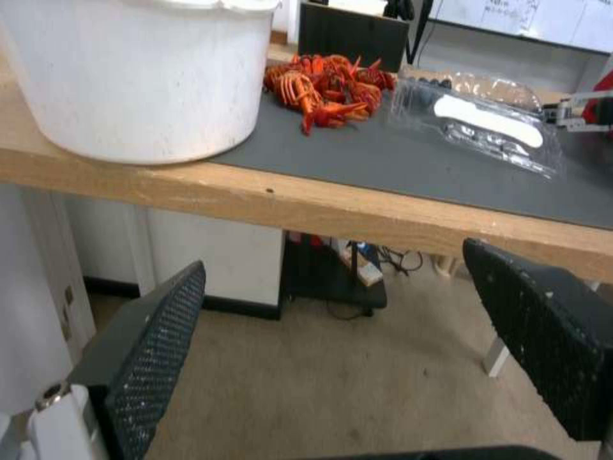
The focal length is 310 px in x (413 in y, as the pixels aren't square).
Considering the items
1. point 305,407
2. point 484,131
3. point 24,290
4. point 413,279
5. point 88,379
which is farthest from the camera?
point 413,279

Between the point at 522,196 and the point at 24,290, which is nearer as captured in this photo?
the point at 522,196

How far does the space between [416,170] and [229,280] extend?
94.5cm

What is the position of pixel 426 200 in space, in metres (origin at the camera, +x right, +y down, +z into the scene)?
(0.102, -0.020, 0.260)

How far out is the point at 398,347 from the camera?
118.1 cm

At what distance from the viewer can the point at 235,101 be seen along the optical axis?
249 millimetres

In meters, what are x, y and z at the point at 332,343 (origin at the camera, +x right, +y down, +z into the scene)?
(0.104, 0.311, 1.156)

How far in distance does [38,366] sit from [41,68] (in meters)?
0.908

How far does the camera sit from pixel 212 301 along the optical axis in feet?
3.836

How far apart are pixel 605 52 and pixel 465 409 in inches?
109.86

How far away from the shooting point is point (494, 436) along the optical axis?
984 millimetres

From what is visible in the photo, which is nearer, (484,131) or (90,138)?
(90,138)

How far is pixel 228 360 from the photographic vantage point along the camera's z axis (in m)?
1.050

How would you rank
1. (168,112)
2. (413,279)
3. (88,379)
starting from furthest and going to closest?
(413,279)
(168,112)
(88,379)

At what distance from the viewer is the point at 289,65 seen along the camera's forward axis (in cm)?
42.3

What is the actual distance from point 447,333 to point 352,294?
412 mm

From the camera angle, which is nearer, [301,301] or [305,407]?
[305,407]

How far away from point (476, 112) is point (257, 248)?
81.4 centimetres

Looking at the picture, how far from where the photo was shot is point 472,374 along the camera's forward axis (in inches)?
44.88

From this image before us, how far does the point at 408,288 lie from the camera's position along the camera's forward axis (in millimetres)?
1425

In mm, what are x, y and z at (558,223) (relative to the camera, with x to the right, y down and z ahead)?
(212, -5, 257)

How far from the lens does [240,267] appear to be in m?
1.116

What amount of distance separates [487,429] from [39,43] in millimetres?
1244
